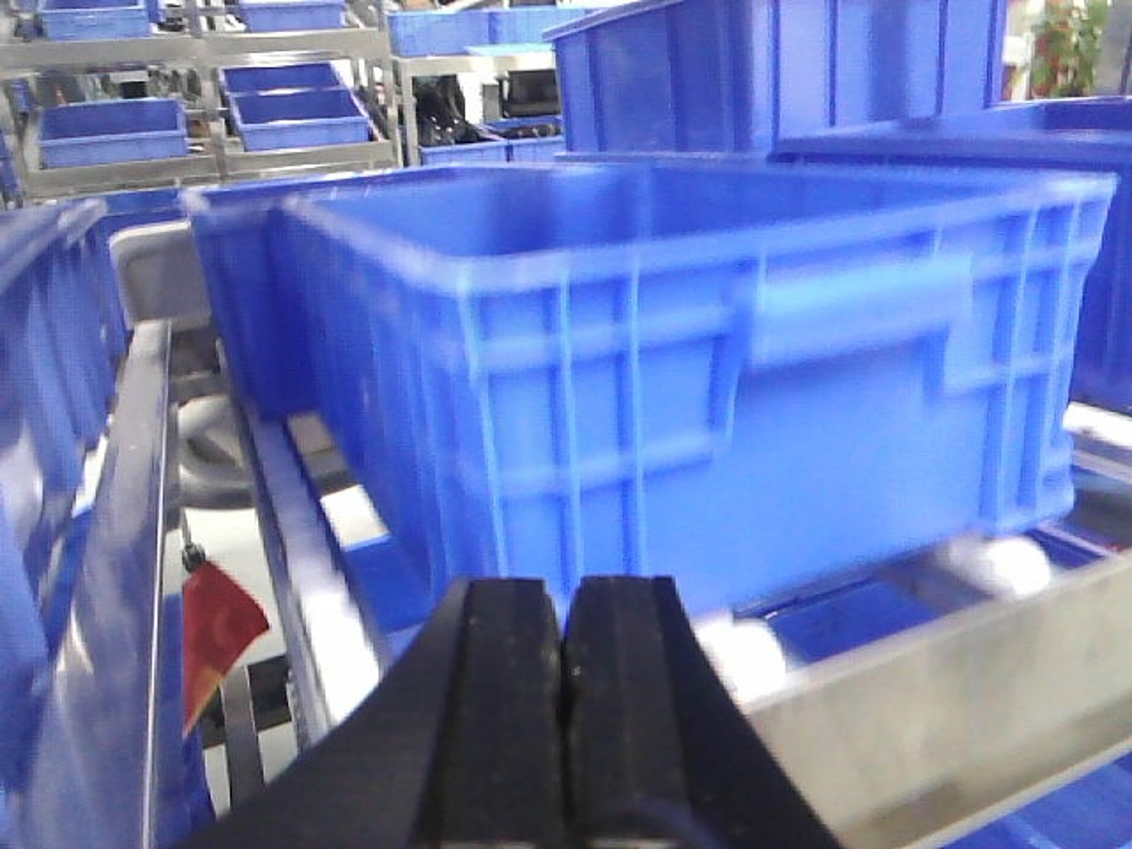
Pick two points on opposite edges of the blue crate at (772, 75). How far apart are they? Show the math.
Actual span: about 53.2 cm
Endpoints: (559, 75), (1000, 75)
Span in pixels = 1000 - 559 = 441 px
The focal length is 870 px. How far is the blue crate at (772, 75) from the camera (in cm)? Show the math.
Depth = focal length * actual span / span in pixels = 870 * 53.2 / 441 = 105.0 cm
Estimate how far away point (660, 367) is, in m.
0.31
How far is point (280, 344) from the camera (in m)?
0.67
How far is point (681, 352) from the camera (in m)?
0.32
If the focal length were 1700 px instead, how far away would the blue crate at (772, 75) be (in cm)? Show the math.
Depth = focal length * actual span / span in pixels = 1700 * 53.2 / 441 = 205.1 cm
